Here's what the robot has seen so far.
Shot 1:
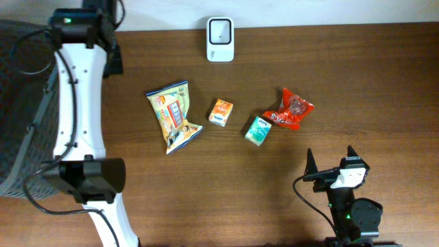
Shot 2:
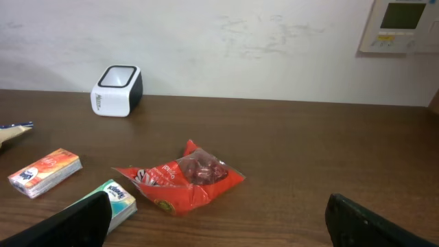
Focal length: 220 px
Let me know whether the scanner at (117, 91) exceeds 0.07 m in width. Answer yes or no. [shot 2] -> yes
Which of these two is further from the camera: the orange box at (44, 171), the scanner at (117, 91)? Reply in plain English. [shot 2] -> The scanner is further away.
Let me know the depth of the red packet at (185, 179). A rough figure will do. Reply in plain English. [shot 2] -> Depth: 0.31 m.
